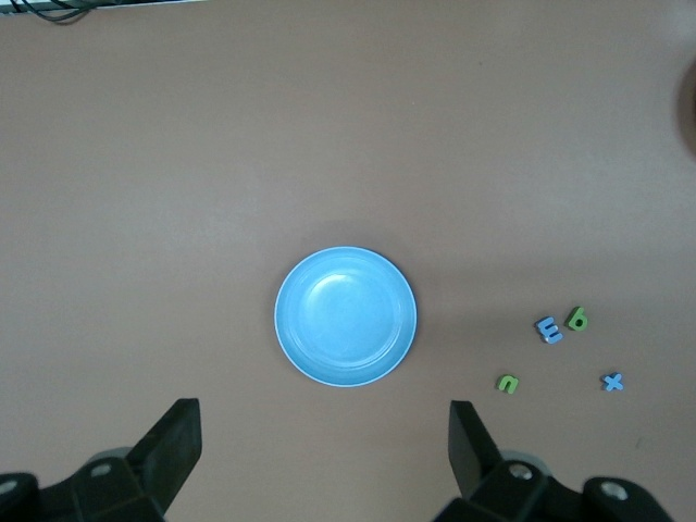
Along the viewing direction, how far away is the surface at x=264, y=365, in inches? Close to 24.5 in.
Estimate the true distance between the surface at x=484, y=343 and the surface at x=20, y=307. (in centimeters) Roughly 69.1 cm.
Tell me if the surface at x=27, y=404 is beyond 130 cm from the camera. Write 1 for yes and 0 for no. 0
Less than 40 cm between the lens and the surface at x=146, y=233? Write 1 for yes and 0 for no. 0
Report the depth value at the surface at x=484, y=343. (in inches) Somewhere near 24.3 in.
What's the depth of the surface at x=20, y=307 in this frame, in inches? I'd say 24.5 in.
